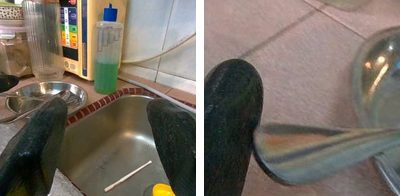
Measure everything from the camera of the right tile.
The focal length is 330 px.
1. As seen in the photo, which lies farther from the camera: point 344,101 or point 271,136?
Point 344,101.
2. Depth reading at point 237,44?
0.188 meters.
3. Need the farther of point 327,52 and the spoon handle at pixel 341,143 from the camera.
Point 327,52.
